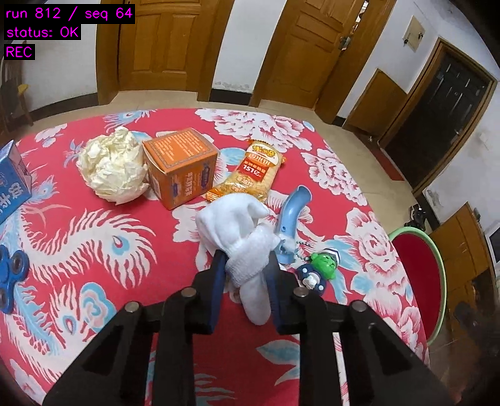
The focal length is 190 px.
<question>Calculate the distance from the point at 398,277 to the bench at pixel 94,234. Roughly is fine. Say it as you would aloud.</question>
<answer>Three hundred twenty-six millimetres.</answer>
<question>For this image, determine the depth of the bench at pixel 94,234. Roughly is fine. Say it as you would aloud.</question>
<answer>One hundred nineteen millimetres.</answer>
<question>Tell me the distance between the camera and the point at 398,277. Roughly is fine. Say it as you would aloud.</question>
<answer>One hundred seventy-three millimetres.</answer>
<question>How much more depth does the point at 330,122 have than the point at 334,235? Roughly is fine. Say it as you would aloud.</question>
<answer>One thousand six hundred fifty-two millimetres.</answer>
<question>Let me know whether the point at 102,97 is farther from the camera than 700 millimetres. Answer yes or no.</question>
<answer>Yes.</answer>
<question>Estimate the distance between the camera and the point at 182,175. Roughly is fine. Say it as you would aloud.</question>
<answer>One hundred thirty-four millimetres.</answer>
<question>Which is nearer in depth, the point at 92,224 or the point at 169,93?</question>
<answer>The point at 92,224.</answer>
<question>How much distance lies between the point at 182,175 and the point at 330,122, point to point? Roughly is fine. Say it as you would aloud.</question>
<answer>Two thousand one hundred fifty-seven millimetres.</answer>
